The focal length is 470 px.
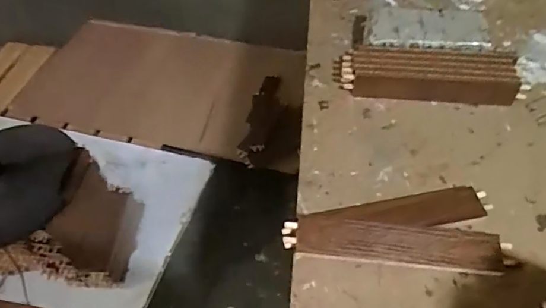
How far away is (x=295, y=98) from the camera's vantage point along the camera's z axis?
161.8 cm

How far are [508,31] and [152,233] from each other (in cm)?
107.5

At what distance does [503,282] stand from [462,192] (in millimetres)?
128

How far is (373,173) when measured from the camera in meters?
0.675

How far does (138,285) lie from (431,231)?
0.998m

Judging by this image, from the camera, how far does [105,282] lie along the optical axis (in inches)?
50.99

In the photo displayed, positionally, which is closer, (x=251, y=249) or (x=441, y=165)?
(x=441, y=165)

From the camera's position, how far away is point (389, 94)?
0.747 metres

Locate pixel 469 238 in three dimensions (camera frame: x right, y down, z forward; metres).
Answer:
(0.248, 0.106, 0.591)

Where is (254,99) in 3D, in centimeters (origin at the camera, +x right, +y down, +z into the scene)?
(-6.2, -18.9, 161.4)

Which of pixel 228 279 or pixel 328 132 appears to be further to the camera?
pixel 228 279

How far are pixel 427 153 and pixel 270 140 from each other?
2.820 feet

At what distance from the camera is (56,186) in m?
1.202

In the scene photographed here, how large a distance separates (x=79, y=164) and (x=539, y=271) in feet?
3.526

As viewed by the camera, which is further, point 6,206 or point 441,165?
point 6,206

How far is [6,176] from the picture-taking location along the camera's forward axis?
3.902ft

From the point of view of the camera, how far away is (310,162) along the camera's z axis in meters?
0.687

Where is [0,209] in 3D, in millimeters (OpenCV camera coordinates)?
(-663, 133, 1137)

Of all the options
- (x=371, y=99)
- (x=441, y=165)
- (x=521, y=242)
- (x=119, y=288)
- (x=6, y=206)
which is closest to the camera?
(x=521, y=242)

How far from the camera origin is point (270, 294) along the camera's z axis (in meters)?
1.406

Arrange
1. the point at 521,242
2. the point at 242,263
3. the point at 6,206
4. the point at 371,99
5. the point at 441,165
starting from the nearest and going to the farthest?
the point at 521,242 < the point at 441,165 < the point at 371,99 < the point at 6,206 < the point at 242,263

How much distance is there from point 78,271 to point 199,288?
376mm

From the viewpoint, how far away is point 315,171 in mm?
678
